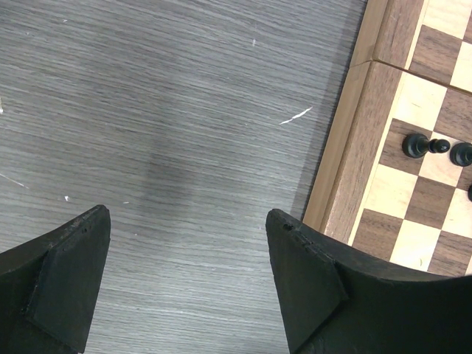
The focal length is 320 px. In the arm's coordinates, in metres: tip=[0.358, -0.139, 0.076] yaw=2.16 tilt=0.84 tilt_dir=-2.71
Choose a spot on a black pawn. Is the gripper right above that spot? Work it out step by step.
Black pawn: pixel (417, 145)
Where the gripper would land: (172, 202)
Error right in the picture ≈ 0.146 m
Error up in the picture ≈ 0.037 m
Picture right, in the arm's axes = (cos(yaw), sin(yaw)) = (cos(2.16), sin(2.16)) = (-0.556, 0.831)
Picture up, in the arm's axes = (-sin(yaw), cos(yaw)) = (-0.831, -0.556)
Move = error right × picture right + error up × picture up = 0.146 × (-0.556, 0.831) + 0.037 × (-0.831, -0.556) = (-0.112, 0.101) m
New position = tip + move = (0.358, -0.139) + (-0.112, 0.101) = (0.246, -0.038) m
Length of the move = √((-0.112)² + 0.101²) = 0.151 m
Lined up (within 0.02 m)? 0.151 ≥ 0.02, so no
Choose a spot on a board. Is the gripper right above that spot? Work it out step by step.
Board: pixel (436, 38)
Where the gripper would land: (172, 202)
Error right in the picture ≈ 0.160 m
Error up in the picture ≈ 0.103 m
Picture right, in the arm's axes = (cos(yaw), sin(yaw)) = (cos(2.16), sin(2.16)) = (-0.556, 0.831)
Picture up, in the arm's axes = (-sin(yaw), cos(yaw)) = (-0.831, -0.556)
Move = error right × picture right + error up × picture up = 0.160 × (-0.556, 0.831) + 0.103 × (-0.831, -0.556) = (-0.175, 0.076) m
New position = tip + move = (0.358, -0.139) + (-0.175, 0.076) = (0.183, -0.063) m
Length of the move = √((-0.175)² + 0.076²) = 0.191 m
Lined up (within 0.02 m)? 0.191 ≥ 0.02, so no
